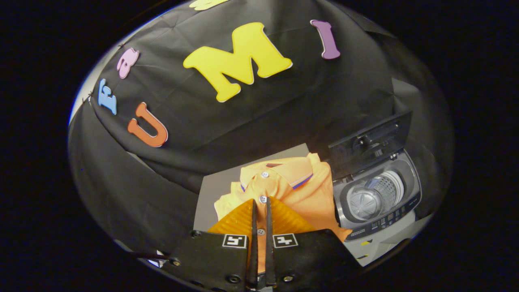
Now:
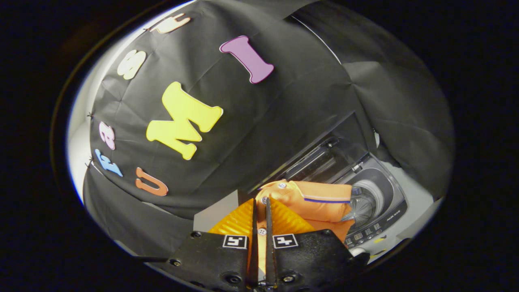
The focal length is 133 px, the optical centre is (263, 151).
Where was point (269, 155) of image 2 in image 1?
[301, 127]
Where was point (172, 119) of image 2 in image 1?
[232, 51]
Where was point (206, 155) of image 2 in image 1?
[246, 103]
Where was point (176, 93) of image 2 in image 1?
[255, 31]
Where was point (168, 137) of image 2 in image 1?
[213, 68]
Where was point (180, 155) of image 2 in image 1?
[214, 94]
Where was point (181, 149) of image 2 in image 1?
[220, 87]
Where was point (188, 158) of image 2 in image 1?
[222, 100]
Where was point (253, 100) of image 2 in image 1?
[316, 70]
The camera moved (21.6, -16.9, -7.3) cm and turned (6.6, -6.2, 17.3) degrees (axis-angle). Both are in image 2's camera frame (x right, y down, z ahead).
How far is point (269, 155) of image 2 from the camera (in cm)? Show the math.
Match in image 1: (301, 127)
Lens distortion: small
Corrected for the turn = (301, 127) rotated by (-6.6, 6.2, -17.3) degrees = (309, 129)
Parallax in x = 309 - 269 = 40 px
Pixels from centre = 309 - 263 = 46 px
Depth = (focal length * move right - pixels from centre * move ahead) / parallax = (133 * 21.6 - 46 * (-7.3)) / 40 = (2872.8 - (-335.8)) / 40 = 3208.6 / 40 = 80.2 cm
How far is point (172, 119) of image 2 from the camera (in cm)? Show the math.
Match in image 1: (232, 51)
Lens distortion: too large to triangulate
Depth by eye: about 47.8 cm
